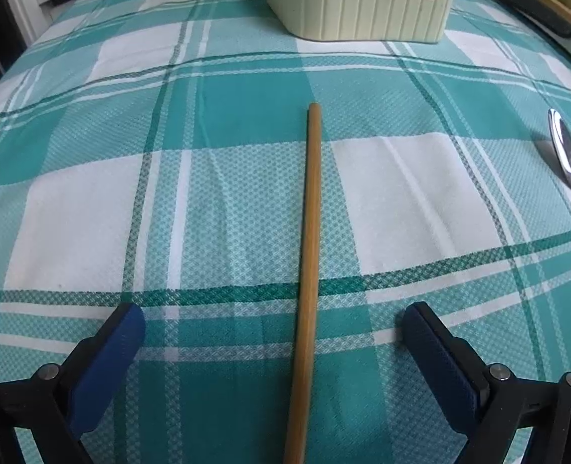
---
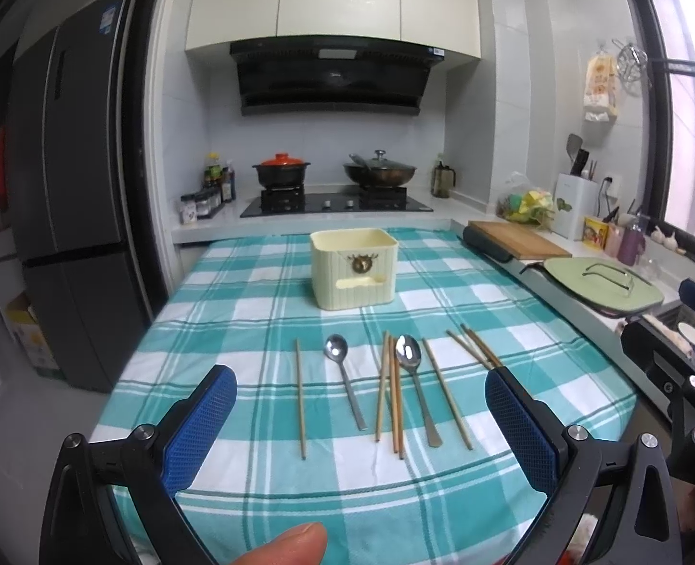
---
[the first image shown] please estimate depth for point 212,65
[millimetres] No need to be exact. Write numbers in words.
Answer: One hundred ninety-one millimetres.
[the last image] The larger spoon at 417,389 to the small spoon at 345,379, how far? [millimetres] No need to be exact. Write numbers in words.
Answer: One hundred two millimetres.
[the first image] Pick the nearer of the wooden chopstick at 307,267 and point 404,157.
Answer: The wooden chopstick at 307,267.
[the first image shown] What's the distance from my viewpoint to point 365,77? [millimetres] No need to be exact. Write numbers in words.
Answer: One hundred eighty-six millimetres.
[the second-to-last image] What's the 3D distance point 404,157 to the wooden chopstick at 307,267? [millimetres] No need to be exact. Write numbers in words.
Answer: Eighty-one millimetres.
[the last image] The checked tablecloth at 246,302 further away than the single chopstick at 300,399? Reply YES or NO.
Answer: YES.
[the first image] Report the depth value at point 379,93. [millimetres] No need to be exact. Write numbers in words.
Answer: One hundred seventy-seven millimetres.
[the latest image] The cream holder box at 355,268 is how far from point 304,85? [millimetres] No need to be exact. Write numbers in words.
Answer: One thousand forty-seven millimetres.
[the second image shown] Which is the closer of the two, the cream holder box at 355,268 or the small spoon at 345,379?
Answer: The small spoon.
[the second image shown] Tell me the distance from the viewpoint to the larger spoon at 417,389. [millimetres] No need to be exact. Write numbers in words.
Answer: Three hundred eighty-three millimetres.
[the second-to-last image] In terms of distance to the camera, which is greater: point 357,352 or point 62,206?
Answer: Point 62,206.
